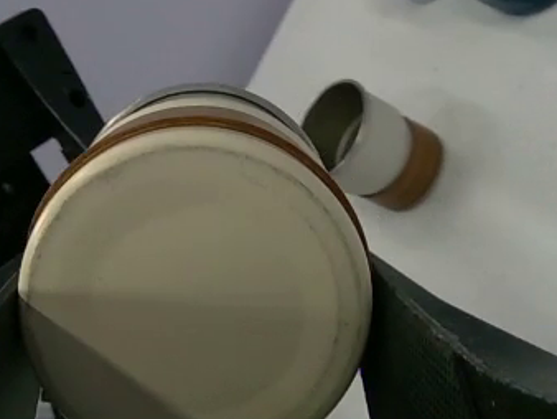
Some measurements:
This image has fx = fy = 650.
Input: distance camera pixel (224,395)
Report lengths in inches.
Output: The depth is 4.6 inches.
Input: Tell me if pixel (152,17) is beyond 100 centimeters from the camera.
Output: nope
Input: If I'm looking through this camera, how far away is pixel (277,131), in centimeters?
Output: 11.9 centimeters, roughly.
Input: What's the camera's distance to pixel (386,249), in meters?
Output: Looks like 0.497 meters.
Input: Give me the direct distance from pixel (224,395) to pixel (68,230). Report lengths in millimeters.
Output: It's about 41 millimeters.
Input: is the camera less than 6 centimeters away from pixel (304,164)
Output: nope
